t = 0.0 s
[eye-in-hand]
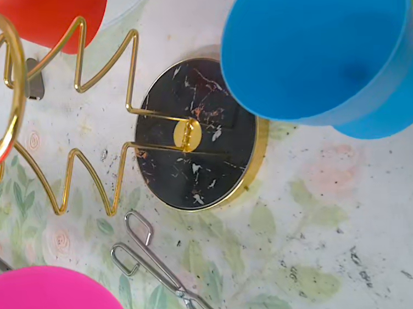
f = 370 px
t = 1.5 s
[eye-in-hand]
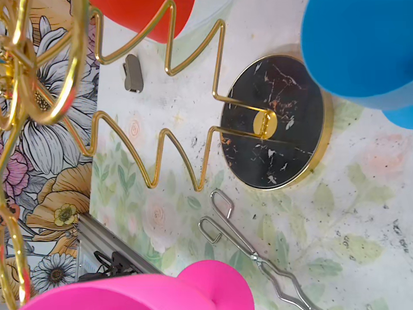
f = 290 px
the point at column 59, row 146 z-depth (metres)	0.758
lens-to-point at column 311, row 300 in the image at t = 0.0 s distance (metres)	0.360
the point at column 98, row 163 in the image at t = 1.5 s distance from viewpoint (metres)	0.735
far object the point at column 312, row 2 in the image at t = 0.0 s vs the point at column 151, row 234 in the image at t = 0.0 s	point at column 151, row 234 in the image at t = 0.0 s
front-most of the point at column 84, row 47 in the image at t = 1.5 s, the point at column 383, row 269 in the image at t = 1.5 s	point at column 84, row 47 in the image at t = 1.5 s
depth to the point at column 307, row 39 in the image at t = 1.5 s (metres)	0.188
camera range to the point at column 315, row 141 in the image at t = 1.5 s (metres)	0.326
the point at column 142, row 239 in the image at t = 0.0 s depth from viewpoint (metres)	0.461
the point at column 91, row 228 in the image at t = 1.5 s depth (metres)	0.749
